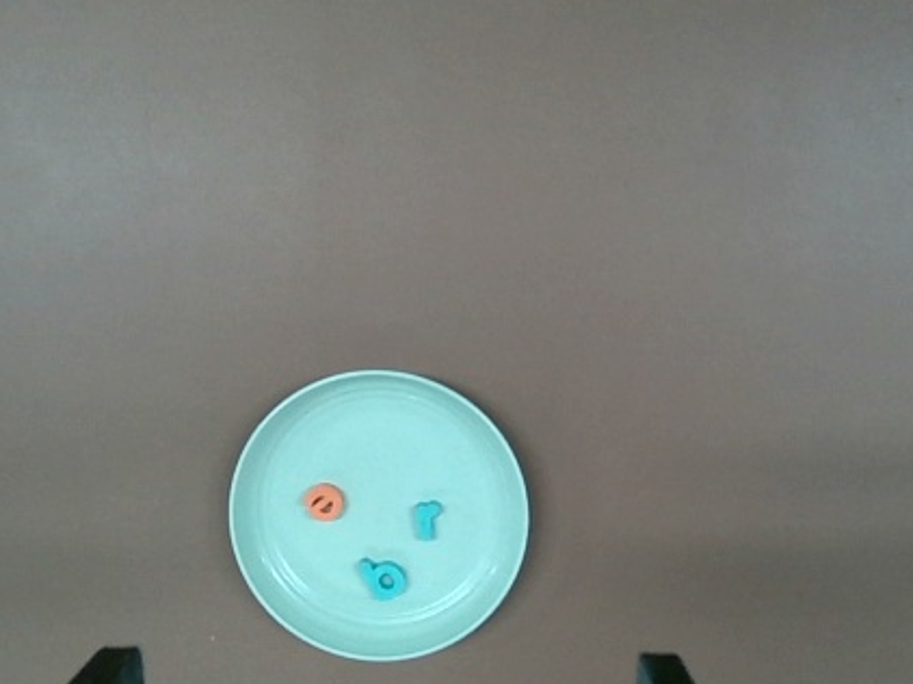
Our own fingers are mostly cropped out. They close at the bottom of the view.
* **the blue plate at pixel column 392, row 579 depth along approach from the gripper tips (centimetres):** 39.5
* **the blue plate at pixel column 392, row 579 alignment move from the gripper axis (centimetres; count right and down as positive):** [-2.7, 13.1]
